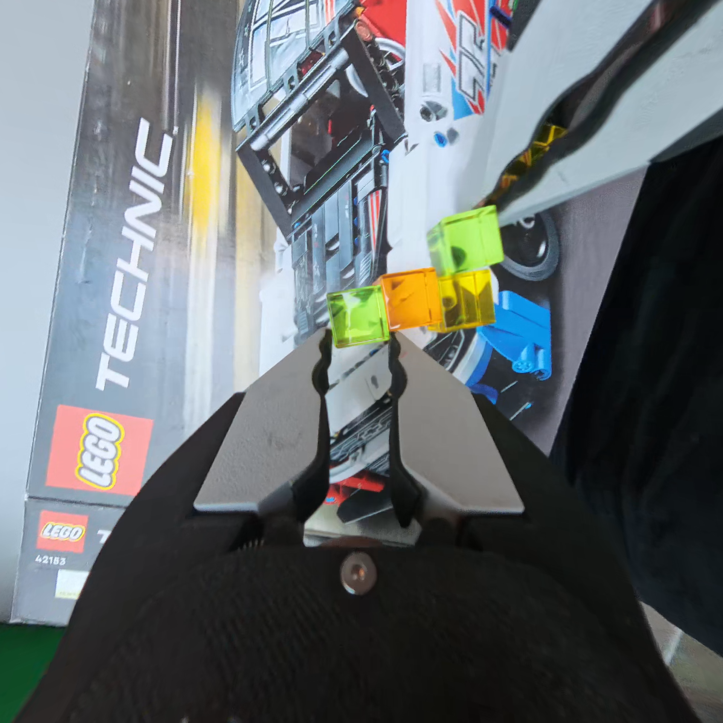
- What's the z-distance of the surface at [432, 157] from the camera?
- It's roughly 0.150 meters from the lens.
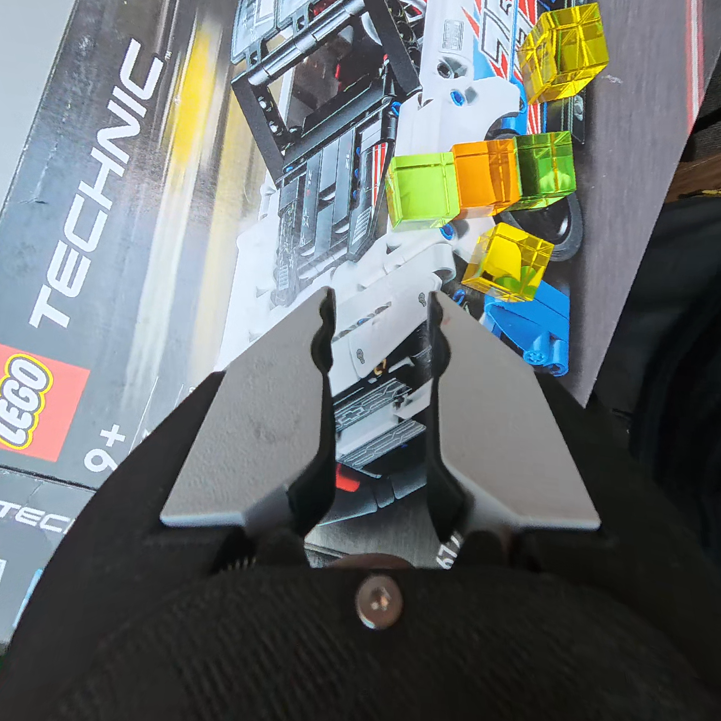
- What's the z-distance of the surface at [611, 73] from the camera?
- It's roughly 0.165 meters from the lens.
